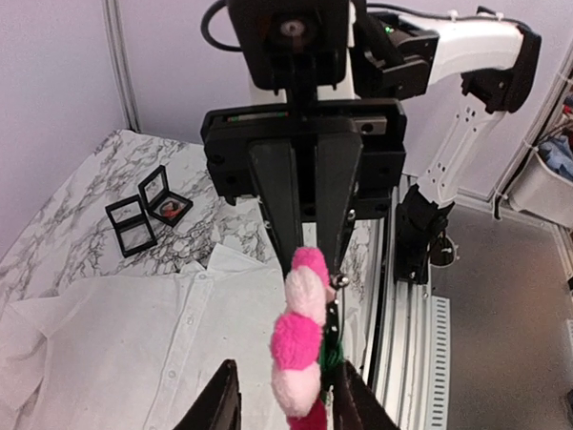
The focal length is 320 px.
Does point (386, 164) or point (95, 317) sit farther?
point (95, 317)

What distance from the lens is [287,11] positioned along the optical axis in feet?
0.26

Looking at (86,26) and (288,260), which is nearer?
(288,260)

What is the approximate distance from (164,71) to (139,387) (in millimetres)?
703

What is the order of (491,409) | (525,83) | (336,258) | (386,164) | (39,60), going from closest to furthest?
1. (336,258)
2. (386,164)
3. (525,83)
4. (491,409)
5. (39,60)

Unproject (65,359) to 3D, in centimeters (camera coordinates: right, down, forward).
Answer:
(-34.4, 22.8, 39.2)

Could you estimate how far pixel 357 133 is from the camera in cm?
13.4

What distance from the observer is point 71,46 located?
0.55m

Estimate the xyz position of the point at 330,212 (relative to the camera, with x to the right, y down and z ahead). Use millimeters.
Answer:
(17, -1, 124)

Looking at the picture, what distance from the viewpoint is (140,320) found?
17.97 inches

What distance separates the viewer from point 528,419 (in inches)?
15.13

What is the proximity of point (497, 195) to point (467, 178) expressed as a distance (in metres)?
0.10

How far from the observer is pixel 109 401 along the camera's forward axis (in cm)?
36.7

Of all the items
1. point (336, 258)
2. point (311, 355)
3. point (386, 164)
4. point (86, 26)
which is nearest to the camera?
point (311, 355)

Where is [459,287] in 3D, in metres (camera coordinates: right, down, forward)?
(0.338, 0.144, 0.567)

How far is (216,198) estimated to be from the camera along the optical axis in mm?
655

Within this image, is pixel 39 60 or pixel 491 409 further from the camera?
pixel 39 60

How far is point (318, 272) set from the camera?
0.323 feet

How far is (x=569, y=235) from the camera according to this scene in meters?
0.69

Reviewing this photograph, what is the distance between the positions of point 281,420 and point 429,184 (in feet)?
1.39

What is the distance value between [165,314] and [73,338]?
0.17m

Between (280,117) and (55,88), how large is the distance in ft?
2.23

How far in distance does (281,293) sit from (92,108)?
0.65 metres
